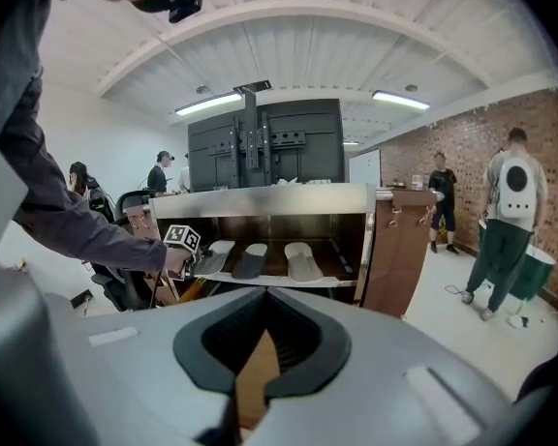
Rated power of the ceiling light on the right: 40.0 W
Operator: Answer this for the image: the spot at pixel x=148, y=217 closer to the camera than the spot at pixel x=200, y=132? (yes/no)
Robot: Yes
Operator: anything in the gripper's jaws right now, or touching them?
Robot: Nothing that I can see
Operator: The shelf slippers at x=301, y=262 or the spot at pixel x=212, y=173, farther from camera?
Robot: spot at pixel x=212, y=173
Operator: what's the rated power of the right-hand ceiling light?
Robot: The right-hand ceiling light is rated at 40.0 W.
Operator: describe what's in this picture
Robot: A wide-angle gripper view of a room with a low cabinet holding slipper-like items on an open shelf, a large black screen seen from behind above it, a person's arm reaching in from the left, and several people standing around.
